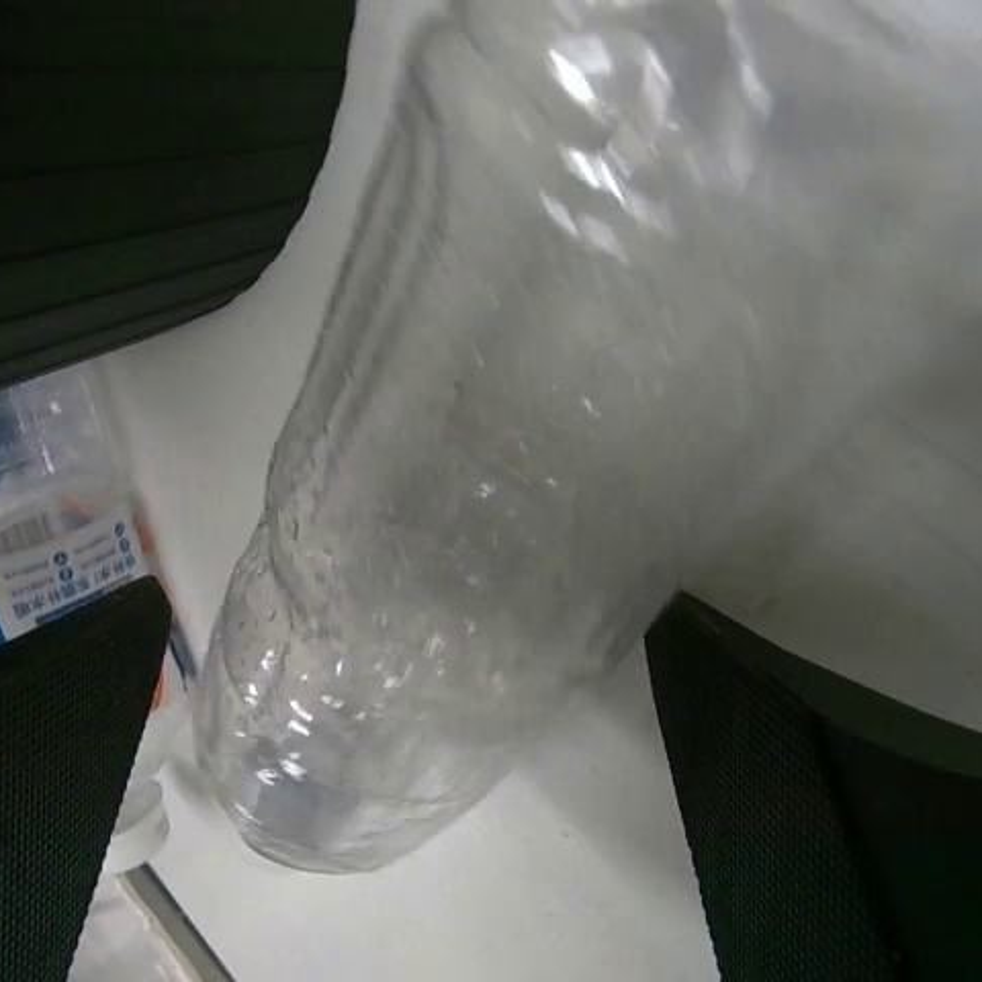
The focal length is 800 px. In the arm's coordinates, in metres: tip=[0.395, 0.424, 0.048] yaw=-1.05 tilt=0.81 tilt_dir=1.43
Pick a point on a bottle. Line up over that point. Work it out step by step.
Bottle: pixel (479, 512)
Where the gripper would land: (469, 553)
Offset right in the picture ≈ 0.001 m
Offset up in the picture ≈ 0.010 m
Picture right, in the arm's axes = (cos(yaw), sin(yaw)) = (cos(-1.05), sin(-1.05)) = (0.498, -0.867)
Picture up, in the arm's axes = (-sin(yaw), cos(yaw)) = (0.867, 0.498)
Move = offset right × picture right + offset up × picture up = 0.001 × (0.498, -0.867) + 0.010 × (0.867, 0.498) = (0.009, 0.004) m
Goal = tip + move = (0.395, 0.424) + (0.009, 0.004) = (0.404, 0.428) m
Length of the move = √(0.009² + 0.004²) = 0.010 m
Lined up before moving (within 0.02 m)? 0.010 < 0.02, so yes
